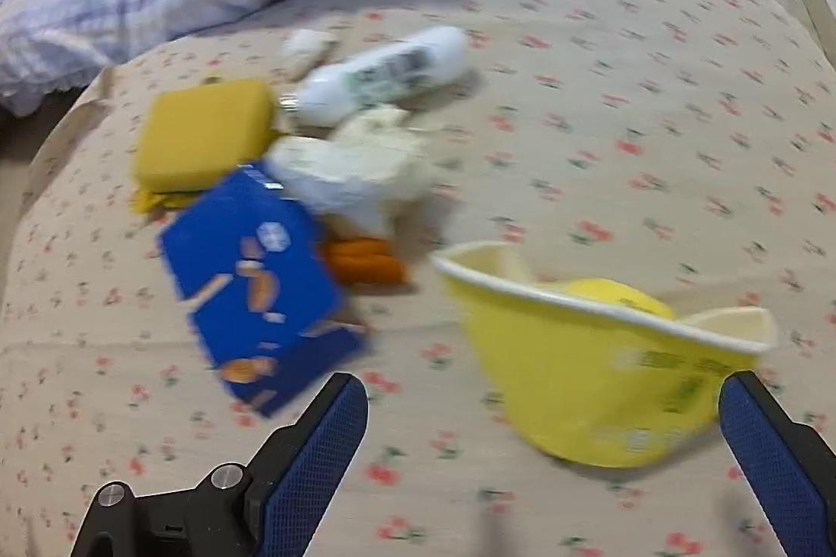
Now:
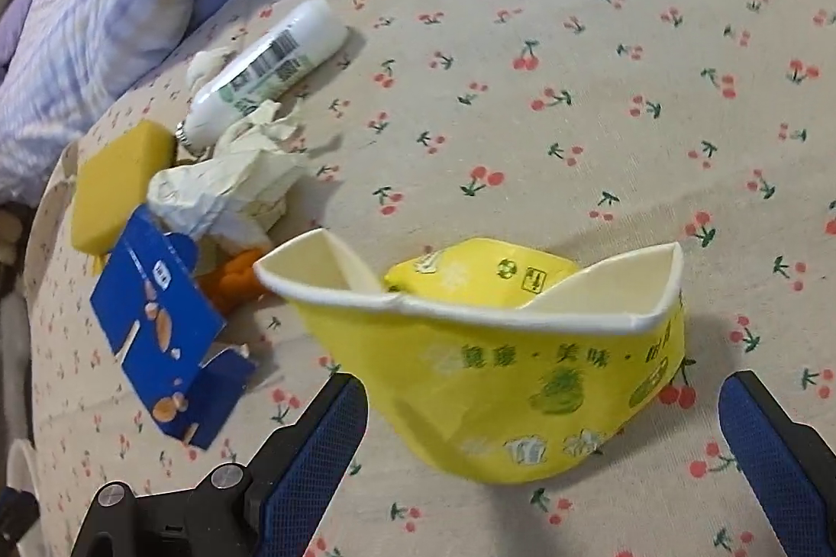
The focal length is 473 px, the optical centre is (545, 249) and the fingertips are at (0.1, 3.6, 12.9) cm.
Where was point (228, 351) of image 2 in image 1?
[341, 327]
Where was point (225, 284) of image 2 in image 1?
[338, 264]
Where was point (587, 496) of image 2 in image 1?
[655, 487]
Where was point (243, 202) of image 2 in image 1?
[391, 195]
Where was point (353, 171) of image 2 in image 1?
[474, 195]
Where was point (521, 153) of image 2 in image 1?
[623, 220]
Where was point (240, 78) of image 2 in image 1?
[365, 74]
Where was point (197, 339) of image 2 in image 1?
[305, 309]
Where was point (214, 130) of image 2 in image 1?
[331, 114]
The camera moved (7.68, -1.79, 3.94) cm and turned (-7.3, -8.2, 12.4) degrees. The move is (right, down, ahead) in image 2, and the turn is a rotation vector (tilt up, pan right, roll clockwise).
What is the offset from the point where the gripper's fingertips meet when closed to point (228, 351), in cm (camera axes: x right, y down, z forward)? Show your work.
Match in image 1: (341, 327)
Lens distortion: too large to triangulate
Estimated depth: about 15.9 cm
Right of the camera: about -13.0 cm
Down from the camera: about 4.2 cm
From the fingertips = (right, down, depth) - fingertips = (-13.0, 4.2, 15.9) - (0.1, 3.6, 12.9) = (-13.1, 0.6, 3.0) cm
Between the fingers? no
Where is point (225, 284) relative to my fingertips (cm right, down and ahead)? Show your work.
Match in image 1: (338, 264)
Lens distortion: too large to triangulate
Estimated depth: about 17.4 cm
Right of the camera: about -14.1 cm
Down from the camera: about 1.5 cm
From the fingertips = (right, down, depth) - fingertips = (-14.1, 1.5, 17.4) - (0.1, 3.6, 12.9) = (-14.2, -2.1, 4.5) cm
Between the fingers? no
